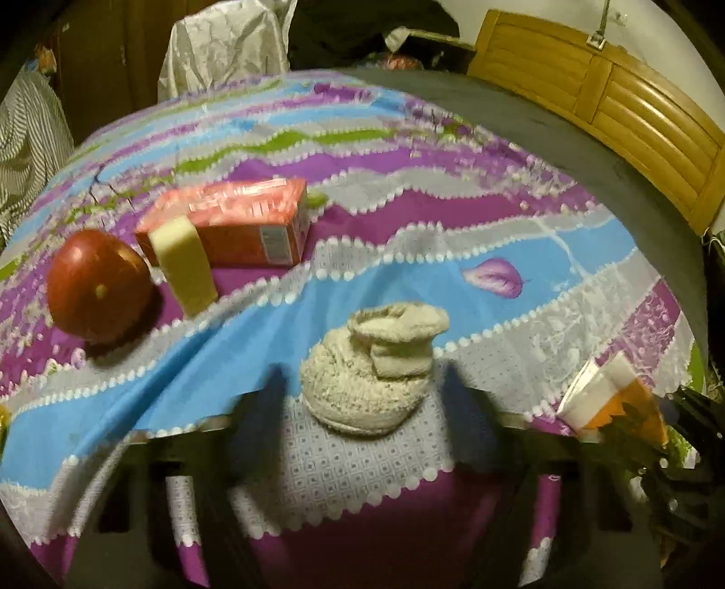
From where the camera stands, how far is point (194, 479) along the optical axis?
48mm

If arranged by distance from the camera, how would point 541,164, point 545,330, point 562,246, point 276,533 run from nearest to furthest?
point 276,533 < point 545,330 < point 562,246 < point 541,164

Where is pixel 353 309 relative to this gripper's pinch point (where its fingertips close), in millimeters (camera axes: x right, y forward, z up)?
(-6, 10, 31)

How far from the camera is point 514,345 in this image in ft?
0.476

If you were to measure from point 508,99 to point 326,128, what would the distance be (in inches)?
38.43

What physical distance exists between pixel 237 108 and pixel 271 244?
1.523ft

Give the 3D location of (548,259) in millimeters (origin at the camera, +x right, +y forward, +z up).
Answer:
(159, 204, 38)

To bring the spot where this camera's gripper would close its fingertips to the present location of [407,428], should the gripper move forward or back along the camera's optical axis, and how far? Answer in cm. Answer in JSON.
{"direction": "back", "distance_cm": 1.9}

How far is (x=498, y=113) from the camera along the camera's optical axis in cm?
57.9

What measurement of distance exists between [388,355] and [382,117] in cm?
42.0

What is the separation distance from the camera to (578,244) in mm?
229

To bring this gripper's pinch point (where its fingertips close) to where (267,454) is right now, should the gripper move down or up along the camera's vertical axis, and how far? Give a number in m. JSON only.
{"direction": "down", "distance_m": 0.028}

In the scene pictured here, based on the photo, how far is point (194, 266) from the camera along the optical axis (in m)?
0.128

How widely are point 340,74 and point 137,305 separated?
992 mm

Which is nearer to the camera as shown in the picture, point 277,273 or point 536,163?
point 277,273

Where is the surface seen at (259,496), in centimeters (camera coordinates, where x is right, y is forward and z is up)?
(-4.3, 8.7, -7.9)

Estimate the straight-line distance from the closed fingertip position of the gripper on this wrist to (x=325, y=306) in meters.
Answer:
0.042

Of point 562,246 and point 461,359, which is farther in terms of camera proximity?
point 562,246

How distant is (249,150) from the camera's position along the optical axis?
10.79 inches

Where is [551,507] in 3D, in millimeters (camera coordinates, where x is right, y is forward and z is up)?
(91, 85, -100)

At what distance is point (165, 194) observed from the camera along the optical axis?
6.71 inches

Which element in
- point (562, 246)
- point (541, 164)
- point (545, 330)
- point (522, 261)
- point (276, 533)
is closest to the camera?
point (276, 533)

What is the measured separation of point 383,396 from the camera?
0.318ft

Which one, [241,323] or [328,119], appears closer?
[241,323]

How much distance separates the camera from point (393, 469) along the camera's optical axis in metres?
0.100

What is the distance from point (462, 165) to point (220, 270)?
28.7 cm
